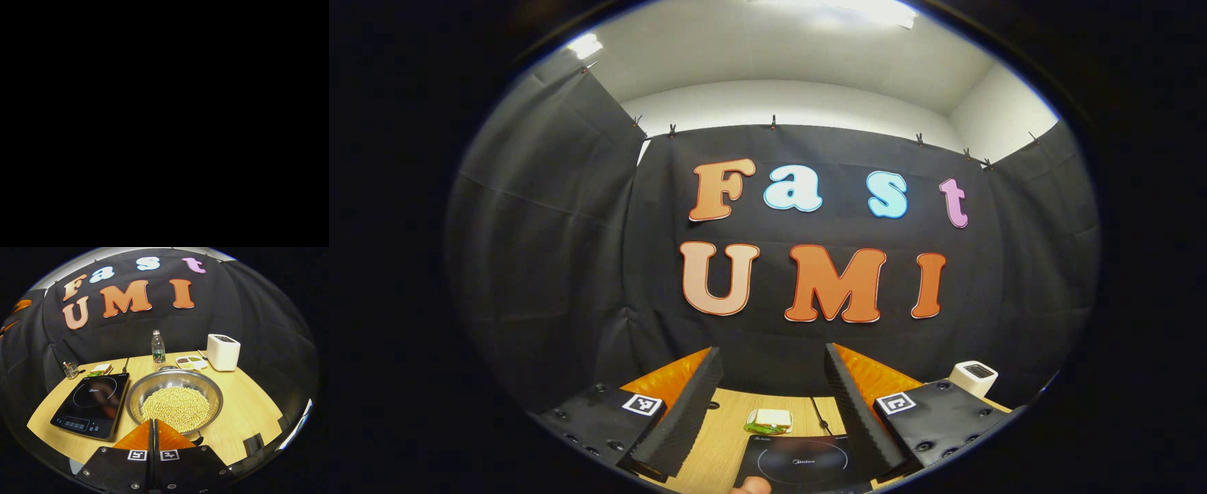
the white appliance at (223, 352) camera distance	43 centimeters
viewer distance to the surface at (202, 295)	60 centimeters
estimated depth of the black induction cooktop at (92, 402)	27 centimeters
